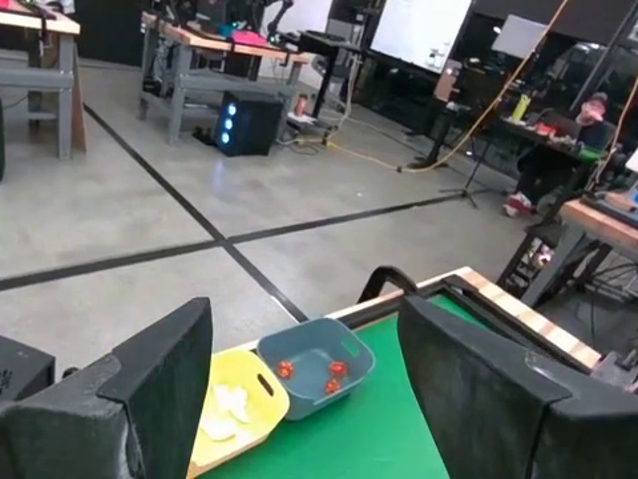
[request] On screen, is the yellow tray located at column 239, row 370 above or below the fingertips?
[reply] below
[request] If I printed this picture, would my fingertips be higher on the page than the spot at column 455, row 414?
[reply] yes
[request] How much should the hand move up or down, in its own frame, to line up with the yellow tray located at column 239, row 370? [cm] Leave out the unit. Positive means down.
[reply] 27.0
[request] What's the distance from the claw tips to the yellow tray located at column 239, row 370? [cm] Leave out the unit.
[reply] 44.0
